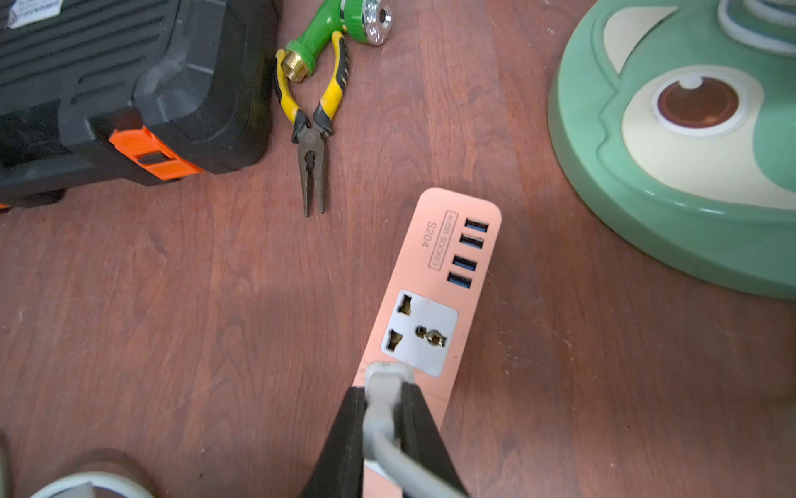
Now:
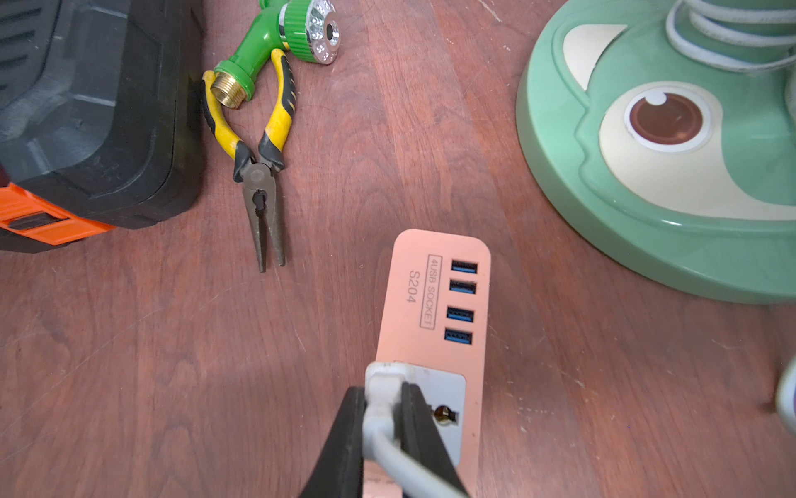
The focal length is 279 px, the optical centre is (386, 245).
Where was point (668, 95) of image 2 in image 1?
[705, 79]
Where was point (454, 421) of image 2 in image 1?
[443, 344]
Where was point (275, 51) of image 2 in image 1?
[335, 33]
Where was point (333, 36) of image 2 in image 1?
[385, 20]
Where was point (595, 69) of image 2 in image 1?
[633, 52]
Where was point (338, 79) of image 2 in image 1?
[387, 58]
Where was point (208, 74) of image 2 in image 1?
[280, 52]
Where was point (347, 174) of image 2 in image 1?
[384, 143]
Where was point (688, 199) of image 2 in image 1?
[704, 182]
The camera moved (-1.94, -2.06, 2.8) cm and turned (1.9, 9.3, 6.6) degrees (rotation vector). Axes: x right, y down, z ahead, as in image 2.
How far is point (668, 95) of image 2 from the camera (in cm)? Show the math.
Same point in image 1: (705, 79)
Lens distortion: small, but non-square pixels can throw off triangulation
Depth ≈ 15.7 cm
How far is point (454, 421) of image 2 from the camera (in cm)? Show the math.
Same point in image 1: (443, 344)
Lens distortion: small, but non-square pixels can throw off triangulation
Depth ≈ 12.4 cm
